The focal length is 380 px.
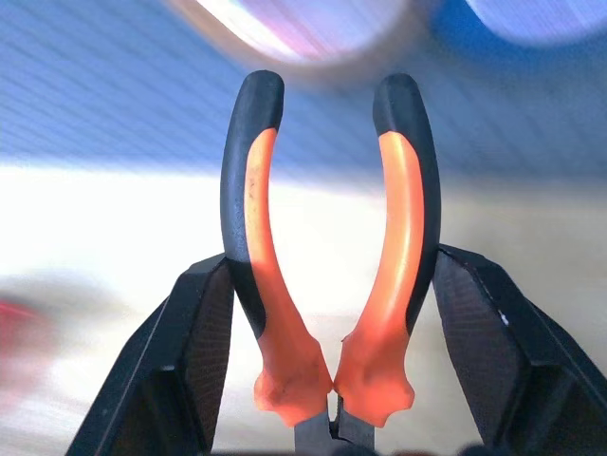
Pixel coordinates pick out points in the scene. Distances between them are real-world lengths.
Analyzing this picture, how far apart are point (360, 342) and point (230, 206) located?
0.149ft

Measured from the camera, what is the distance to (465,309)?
80 millimetres

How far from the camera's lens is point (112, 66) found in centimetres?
23.6

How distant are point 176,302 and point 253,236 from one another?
2.4 cm

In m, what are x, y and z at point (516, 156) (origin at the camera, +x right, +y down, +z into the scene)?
(0.163, -0.054, 0.277)

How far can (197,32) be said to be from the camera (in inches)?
8.17

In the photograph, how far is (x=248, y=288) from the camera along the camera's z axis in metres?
0.087

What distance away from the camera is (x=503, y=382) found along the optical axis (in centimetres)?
6.8

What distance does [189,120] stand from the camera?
0.275 m

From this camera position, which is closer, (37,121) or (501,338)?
(501,338)

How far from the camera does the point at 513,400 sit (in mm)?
66

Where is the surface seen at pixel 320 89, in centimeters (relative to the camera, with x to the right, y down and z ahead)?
(1.3, -8.7, 23.5)

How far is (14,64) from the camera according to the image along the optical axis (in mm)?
243

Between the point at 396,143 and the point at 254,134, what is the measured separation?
3.5cm

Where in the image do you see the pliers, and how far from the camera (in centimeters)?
(399,218), 9.0 centimeters

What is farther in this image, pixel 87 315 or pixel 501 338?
pixel 87 315

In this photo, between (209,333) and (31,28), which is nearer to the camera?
(209,333)
